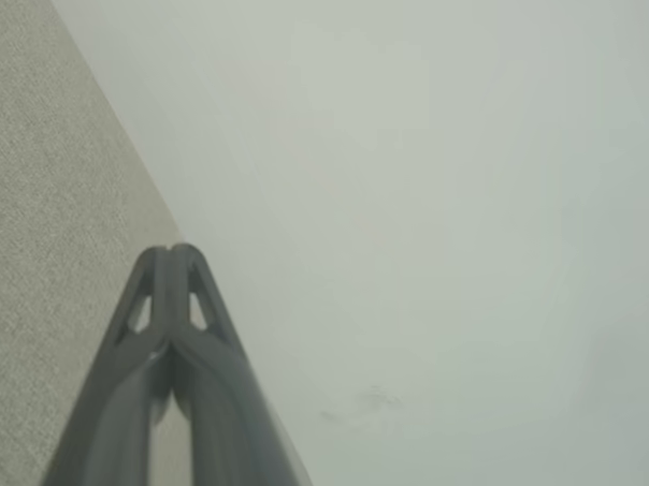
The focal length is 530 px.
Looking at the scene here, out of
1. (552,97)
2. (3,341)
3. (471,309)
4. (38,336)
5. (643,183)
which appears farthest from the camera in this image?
(471,309)

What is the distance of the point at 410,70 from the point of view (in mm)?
630

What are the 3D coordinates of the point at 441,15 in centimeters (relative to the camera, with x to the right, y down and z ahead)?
(12.4, -24.7, 60.0)

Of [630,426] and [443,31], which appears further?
[630,426]

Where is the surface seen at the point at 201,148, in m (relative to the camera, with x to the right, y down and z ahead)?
(-0.153, -0.120, 0.649)

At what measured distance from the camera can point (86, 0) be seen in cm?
52.9

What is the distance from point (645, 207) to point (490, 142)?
0.240 m

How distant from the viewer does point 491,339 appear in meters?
0.896

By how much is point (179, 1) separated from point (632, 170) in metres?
0.592

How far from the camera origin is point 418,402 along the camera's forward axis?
0.972 meters

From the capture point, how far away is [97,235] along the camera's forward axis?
29.2 centimetres

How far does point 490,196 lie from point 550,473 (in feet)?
2.186

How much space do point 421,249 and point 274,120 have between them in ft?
0.926

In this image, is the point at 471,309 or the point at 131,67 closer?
the point at 131,67

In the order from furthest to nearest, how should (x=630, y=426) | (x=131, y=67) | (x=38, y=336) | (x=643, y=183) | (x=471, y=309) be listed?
(x=630, y=426)
(x=471, y=309)
(x=643, y=183)
(x=131, y=67)
(x=38, y=336)

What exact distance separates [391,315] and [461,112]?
32.6 cm

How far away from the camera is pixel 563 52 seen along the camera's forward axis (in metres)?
0.645

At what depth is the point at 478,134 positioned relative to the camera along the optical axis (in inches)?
27.11

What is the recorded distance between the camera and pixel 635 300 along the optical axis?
879 mm

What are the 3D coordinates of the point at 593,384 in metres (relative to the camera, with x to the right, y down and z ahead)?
(0.432, 0.233, 0.983)

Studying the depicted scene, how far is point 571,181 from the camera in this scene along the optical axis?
746 millimetres

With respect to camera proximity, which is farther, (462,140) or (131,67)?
(462,140)

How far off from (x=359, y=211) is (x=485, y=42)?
0.247 metres
